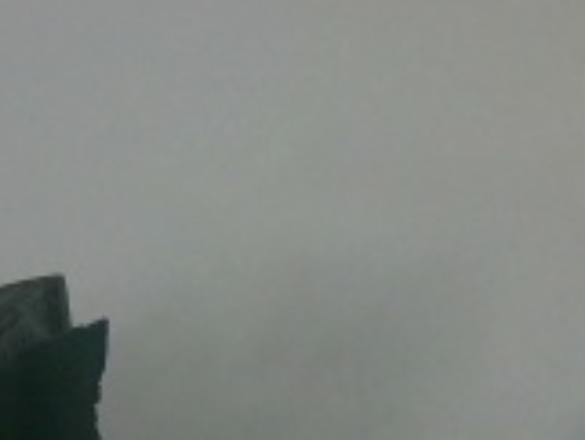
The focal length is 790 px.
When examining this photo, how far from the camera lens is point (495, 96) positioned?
0.610ft

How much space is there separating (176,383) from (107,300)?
0.02 meters

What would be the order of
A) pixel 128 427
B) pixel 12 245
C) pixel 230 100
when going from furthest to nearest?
1. pixel 230 100
2. pixel 12 245
3. pixel 128 427

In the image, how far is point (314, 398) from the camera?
140 millimetres

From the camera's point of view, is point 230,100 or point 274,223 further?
point 230,100

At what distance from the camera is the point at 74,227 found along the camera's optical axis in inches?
6.41

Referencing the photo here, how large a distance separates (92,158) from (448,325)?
0.08m

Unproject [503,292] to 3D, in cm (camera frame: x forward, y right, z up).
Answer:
(15.3, 4.2, -1.4)

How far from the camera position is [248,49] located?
0.19m

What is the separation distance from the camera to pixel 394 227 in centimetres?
16.3

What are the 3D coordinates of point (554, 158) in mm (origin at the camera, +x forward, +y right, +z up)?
(175, 59, 14)

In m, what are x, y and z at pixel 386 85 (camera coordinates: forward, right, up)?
(0.188, 0.023, 0.031)

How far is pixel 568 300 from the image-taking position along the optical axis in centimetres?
15.2

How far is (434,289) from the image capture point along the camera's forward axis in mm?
154

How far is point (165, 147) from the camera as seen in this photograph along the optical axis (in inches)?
6.91

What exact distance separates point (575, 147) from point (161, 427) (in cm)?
10.9

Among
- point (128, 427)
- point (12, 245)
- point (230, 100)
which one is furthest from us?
point (230, 100)

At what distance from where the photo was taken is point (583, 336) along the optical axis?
147 millimetres

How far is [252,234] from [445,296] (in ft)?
0.13

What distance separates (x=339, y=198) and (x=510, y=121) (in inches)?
1.84

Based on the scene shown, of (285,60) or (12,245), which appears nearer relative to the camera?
(12,245)

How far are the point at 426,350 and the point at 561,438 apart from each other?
0.03 metres

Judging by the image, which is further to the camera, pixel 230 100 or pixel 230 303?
pixel 230 100
